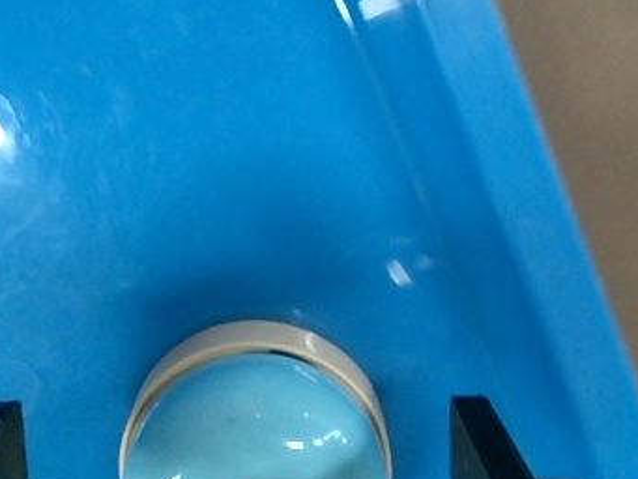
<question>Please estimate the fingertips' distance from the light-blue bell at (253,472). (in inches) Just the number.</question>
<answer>0.8</answer>
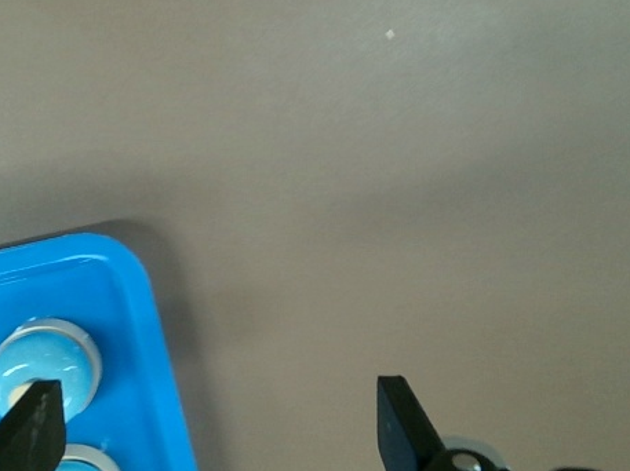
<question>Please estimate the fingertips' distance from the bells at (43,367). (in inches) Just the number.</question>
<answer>7.1</answer>
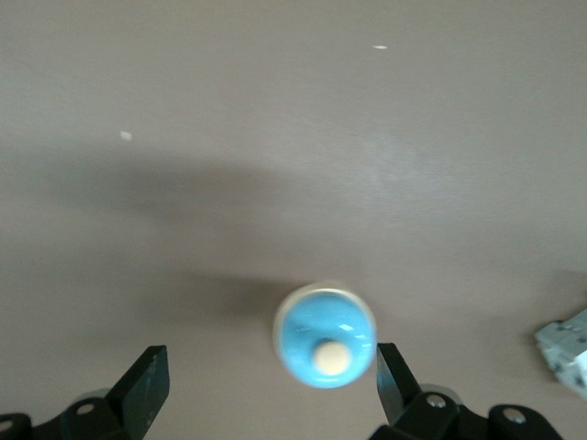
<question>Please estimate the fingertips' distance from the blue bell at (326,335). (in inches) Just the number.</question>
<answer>1.9</answer>
